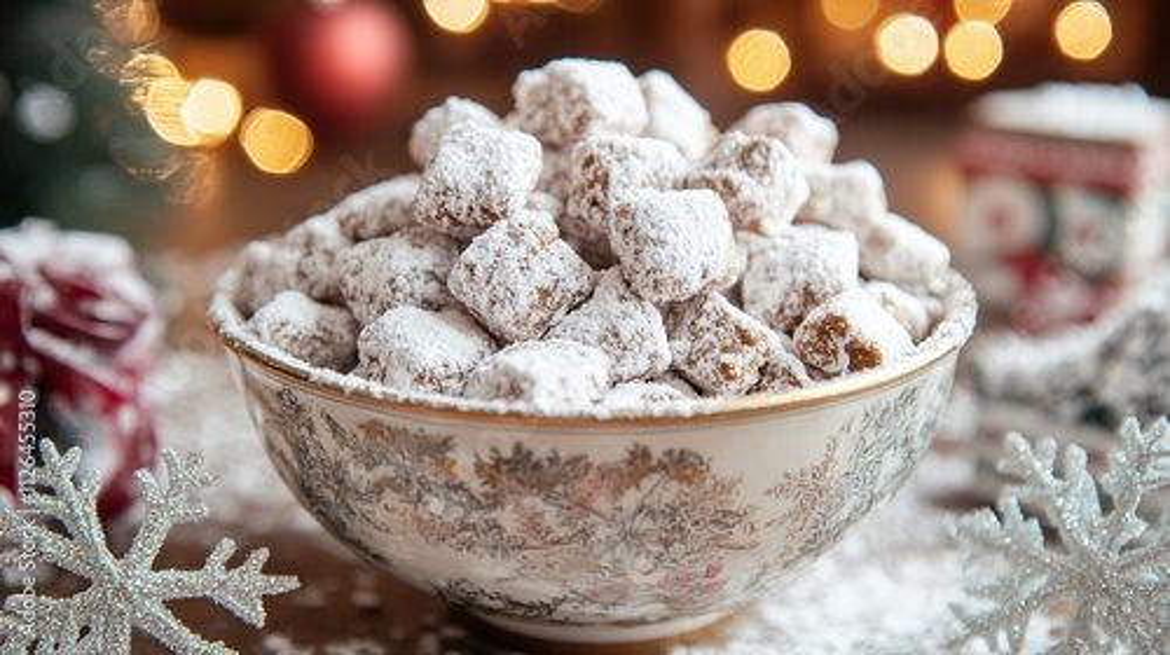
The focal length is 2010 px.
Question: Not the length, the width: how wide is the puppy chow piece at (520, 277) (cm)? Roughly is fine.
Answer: 3 centimetres.

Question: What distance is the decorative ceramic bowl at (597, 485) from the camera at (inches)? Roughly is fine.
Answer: 15 inches.

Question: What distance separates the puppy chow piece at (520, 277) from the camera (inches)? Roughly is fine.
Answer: 16 inches.

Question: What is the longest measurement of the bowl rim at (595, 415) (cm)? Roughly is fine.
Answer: 15 centimetres.

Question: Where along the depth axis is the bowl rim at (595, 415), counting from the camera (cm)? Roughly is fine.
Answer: 38 centimetres.

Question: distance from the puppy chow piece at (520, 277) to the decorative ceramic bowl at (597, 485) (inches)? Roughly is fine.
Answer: 2 inches.

